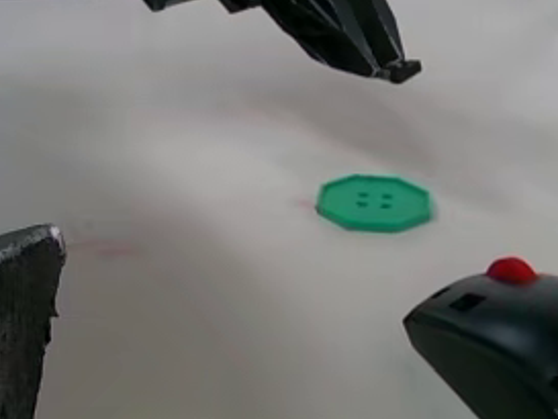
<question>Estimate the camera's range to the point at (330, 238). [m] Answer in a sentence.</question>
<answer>That's 0.312 m.</answer>
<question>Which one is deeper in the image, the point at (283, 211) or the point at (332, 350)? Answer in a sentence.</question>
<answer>The point at (283, 211) is further away.</answer>
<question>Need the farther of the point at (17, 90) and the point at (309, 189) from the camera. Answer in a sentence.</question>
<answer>The point at (17, 90) is deeper.</answer>
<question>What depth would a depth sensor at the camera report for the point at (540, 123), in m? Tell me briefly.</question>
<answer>Around 0.437 m.</answer>
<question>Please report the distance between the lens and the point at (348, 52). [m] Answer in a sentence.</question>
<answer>That's 0.336 m.</answer>
